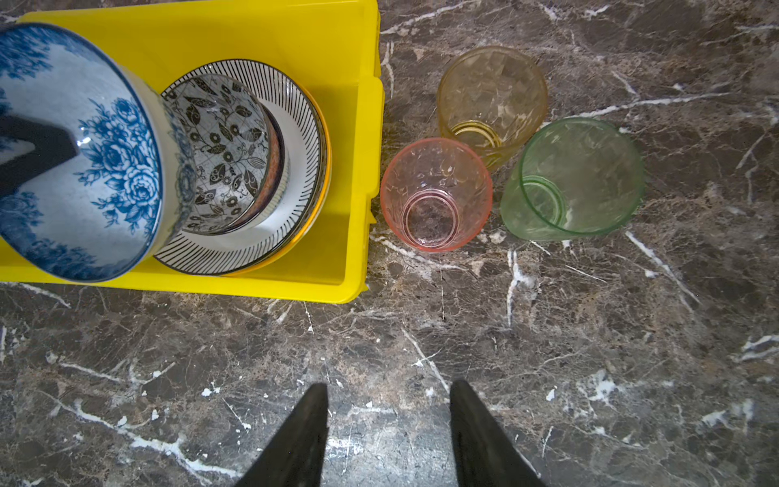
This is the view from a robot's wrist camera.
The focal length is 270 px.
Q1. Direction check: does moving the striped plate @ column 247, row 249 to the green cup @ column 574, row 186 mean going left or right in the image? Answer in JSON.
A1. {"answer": "right"}

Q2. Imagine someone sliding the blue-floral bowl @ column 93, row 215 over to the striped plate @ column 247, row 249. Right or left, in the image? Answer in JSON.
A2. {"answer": "right"}

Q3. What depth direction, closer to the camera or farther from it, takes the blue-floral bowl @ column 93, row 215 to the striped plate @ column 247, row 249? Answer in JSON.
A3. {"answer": "farther"}

